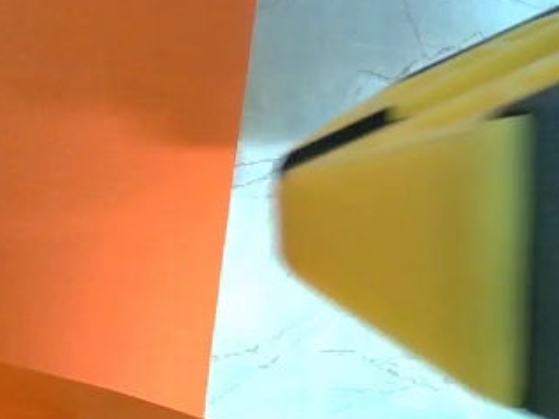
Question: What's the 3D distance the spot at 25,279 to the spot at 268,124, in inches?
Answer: About 2.6 inches apart.

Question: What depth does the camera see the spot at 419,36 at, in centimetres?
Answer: The spot at 419,36 sits about 19.9 centimetres away.

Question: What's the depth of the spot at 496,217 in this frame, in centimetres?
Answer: That's 7.7 centimetres.

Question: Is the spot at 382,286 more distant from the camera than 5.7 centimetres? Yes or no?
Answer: yes

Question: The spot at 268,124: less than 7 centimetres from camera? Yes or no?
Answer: no

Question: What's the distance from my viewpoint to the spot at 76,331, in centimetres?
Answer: Depth: 12.4 centimetres.

